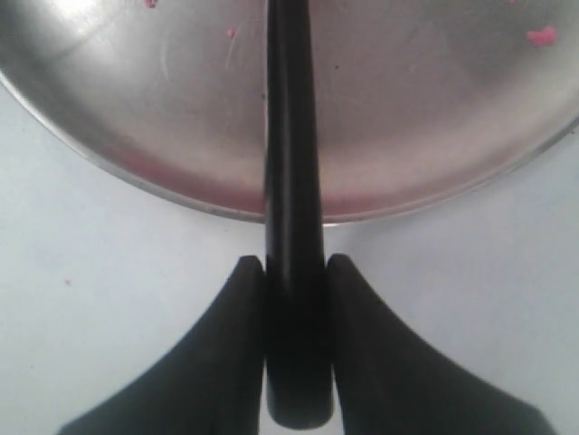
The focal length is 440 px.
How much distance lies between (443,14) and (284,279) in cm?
11.5

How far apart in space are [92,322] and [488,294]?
0.498 ft

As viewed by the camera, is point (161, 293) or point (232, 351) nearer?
point (232, 351)

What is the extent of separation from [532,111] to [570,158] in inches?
0.97

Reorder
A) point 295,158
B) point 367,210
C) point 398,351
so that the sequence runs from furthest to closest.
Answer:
point 367,210
point 295,158
point 398,351

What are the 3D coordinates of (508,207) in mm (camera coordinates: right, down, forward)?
(82, 4, 166)

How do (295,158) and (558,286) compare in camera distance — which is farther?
(558,286)

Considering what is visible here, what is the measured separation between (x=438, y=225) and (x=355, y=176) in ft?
0.123

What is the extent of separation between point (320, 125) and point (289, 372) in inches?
3.89

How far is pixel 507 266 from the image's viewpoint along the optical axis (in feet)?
0.552

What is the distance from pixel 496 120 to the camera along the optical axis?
15.9 centimetres

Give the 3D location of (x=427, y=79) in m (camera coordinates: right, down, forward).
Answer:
(0.050, -0.043, 0.161)

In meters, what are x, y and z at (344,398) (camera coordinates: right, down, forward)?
(0.008, 0.028, 0.063)

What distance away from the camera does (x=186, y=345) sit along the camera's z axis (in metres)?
0.079

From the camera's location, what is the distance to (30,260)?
17.3 centimetres

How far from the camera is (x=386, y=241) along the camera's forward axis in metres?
0.169

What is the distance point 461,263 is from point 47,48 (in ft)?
0.557

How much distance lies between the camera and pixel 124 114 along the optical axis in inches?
6.38

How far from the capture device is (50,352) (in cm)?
17.6

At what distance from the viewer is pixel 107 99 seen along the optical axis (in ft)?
0.531

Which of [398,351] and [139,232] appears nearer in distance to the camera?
[398,351]

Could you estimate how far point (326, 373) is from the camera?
2.75 inches

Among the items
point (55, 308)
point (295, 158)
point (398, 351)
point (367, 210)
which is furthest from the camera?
point (55, 308)
